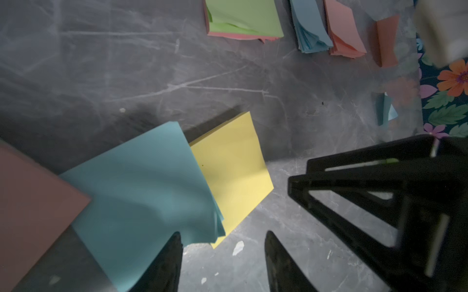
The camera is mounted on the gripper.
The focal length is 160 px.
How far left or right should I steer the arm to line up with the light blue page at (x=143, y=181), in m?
left 0.049
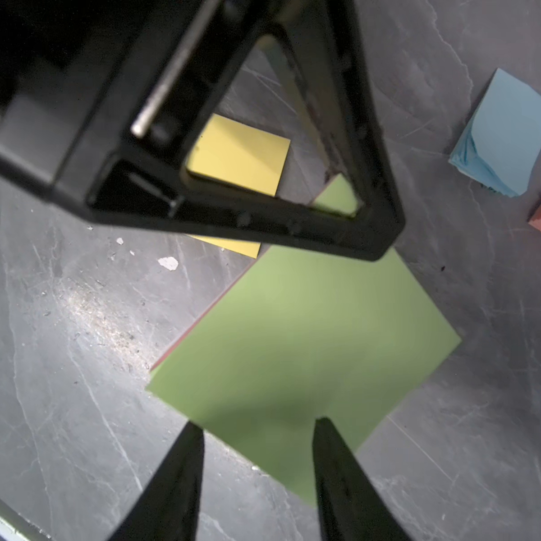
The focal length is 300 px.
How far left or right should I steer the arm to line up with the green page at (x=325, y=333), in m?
right 0.022
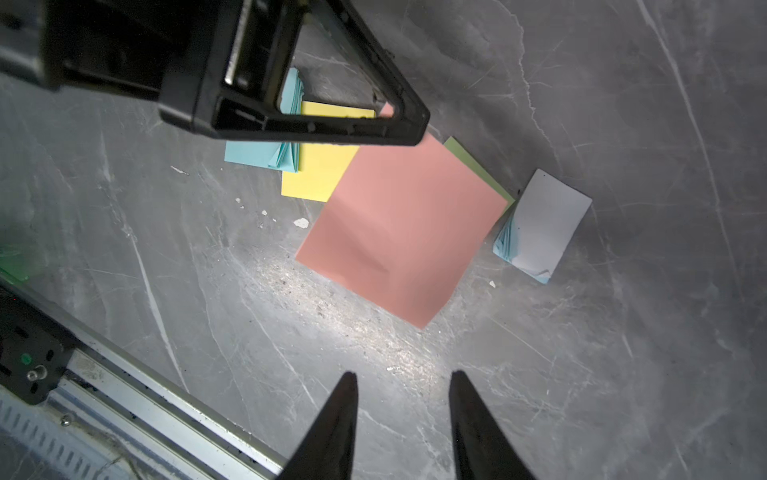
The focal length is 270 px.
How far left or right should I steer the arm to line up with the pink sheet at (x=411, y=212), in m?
right 0.006
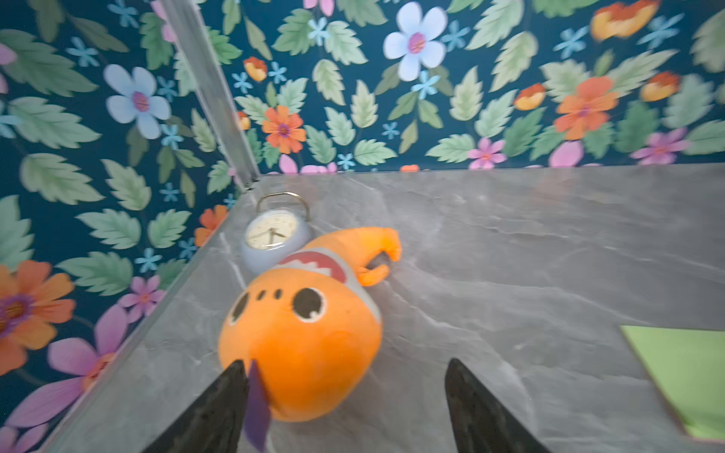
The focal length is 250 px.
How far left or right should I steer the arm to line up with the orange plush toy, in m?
left 0.029
